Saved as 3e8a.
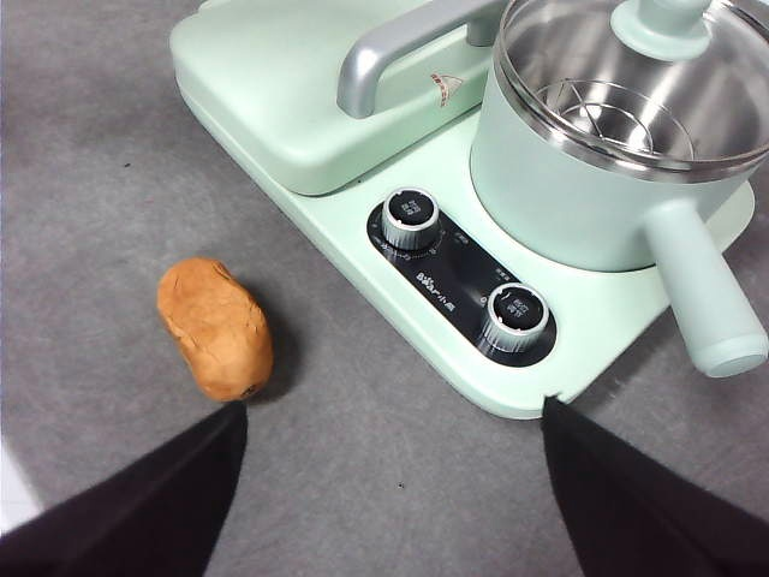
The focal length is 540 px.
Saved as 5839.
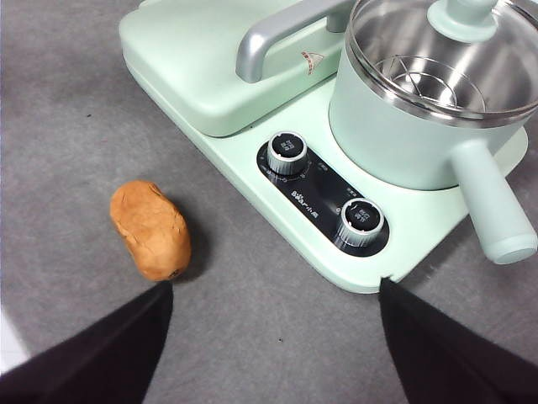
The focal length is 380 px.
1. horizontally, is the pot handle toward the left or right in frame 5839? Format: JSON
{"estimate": "right"}
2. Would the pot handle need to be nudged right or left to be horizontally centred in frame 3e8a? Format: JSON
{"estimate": "left"}
